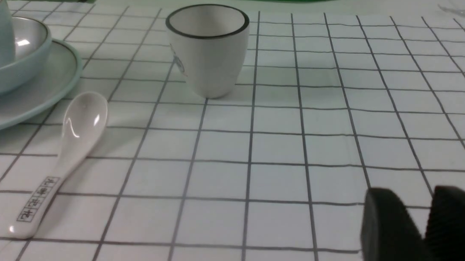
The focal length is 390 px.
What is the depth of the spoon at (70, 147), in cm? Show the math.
True span ≈ 12.9 cm
Endpoints: (26, 238), (98, 93)
Apparent span = sqrt((98 - 26)^2 + (238 - 93)^2) = 162 px
Distance from the camera = focal length * true span / apparent span = 390 * 12.9 / 162 = 31.1 cm
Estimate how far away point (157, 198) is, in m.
0.290
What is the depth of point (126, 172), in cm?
30.9
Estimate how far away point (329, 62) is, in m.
0.461
